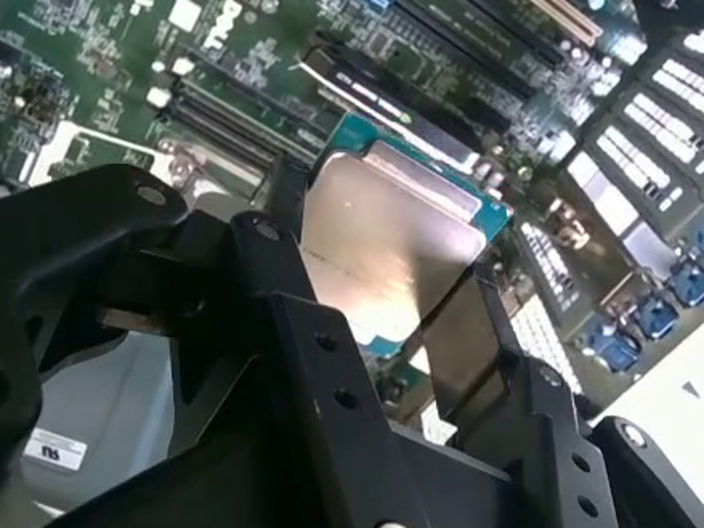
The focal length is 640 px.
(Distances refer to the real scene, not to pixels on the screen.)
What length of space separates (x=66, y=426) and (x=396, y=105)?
0.758ft

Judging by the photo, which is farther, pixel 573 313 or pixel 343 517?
pixel 573 313

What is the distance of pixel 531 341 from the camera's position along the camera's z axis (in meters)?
0.340

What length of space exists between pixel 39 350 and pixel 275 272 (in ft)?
0.121

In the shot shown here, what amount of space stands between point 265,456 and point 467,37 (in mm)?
287

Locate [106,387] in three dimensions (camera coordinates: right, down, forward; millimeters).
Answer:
(-138, 70, 358)

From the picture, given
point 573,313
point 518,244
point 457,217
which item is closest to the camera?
point 457,217

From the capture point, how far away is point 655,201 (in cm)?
27.6

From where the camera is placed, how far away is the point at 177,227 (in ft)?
0.348

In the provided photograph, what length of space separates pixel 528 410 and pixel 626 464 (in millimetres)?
20

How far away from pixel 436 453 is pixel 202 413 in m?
0.037

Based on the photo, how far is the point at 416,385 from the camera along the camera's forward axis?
16.55 inches

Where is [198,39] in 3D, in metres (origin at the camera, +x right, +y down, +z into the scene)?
(-0.077, -0.113, 0.318)

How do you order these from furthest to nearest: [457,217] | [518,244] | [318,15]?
[518,244] → [318,15] → [457,217]

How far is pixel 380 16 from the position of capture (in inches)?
12.32

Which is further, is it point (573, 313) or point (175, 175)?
point (175, 175)

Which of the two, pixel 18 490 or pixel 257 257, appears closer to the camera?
pixel 18 490

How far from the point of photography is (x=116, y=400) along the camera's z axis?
1.164 ft

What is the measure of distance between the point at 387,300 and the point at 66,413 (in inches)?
9.84

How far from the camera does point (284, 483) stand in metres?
0.073

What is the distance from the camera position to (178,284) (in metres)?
0.107

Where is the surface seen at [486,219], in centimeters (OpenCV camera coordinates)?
(3.0, -1.0, 14.3)

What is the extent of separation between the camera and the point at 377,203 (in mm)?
136
